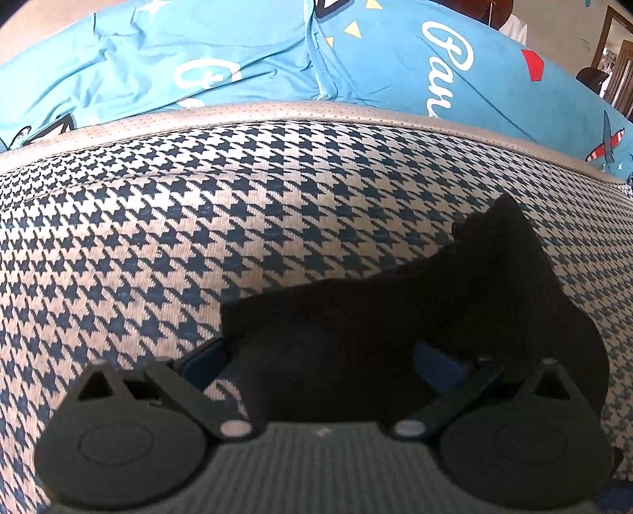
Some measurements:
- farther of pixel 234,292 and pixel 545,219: Pixel 545,219
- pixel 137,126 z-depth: 10 in
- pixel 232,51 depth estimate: 10 in
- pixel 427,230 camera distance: 8 in
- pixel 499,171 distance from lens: 11 in
